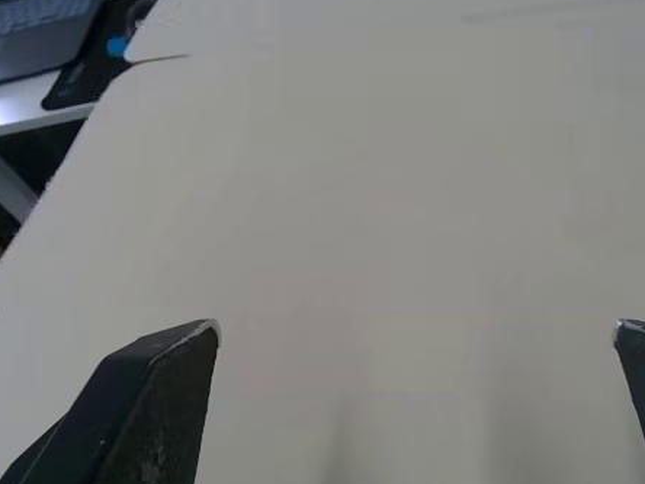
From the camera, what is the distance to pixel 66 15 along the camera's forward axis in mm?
747

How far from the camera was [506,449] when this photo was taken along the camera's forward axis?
0.14 meters

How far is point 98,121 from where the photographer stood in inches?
14.55

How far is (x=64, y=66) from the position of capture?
666 millimetres

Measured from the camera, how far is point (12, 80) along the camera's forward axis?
68.3cm

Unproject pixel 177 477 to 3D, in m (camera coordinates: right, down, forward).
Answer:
(-0.020, 0.032, 0.079)

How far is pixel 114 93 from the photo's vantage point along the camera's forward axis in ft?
1.27

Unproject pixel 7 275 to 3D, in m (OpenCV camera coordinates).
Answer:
(-0.151, 0.016, 0.287)

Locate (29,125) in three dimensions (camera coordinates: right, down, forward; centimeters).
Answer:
(-30.0, -11.9, 62.0)

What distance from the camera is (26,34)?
0.74 metres

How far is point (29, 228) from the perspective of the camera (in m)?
0.31

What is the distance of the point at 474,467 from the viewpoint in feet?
0.47

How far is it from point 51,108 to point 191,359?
0.61 meters
